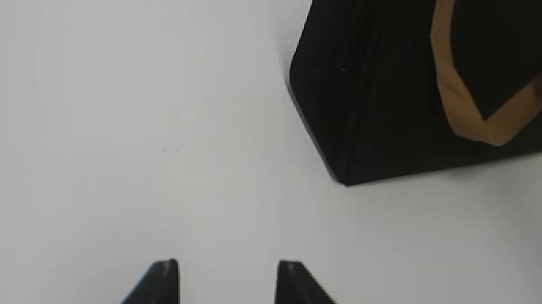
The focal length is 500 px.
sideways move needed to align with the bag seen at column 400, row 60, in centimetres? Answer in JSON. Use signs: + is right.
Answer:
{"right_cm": 13.3}
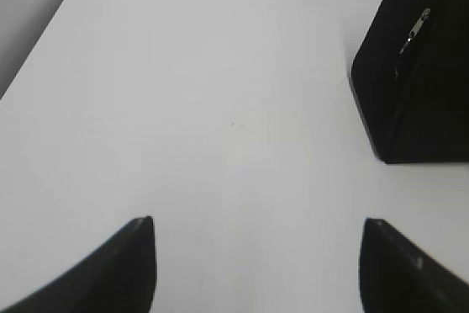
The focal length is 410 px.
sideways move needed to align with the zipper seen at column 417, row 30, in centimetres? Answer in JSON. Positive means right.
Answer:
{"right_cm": 14.5}
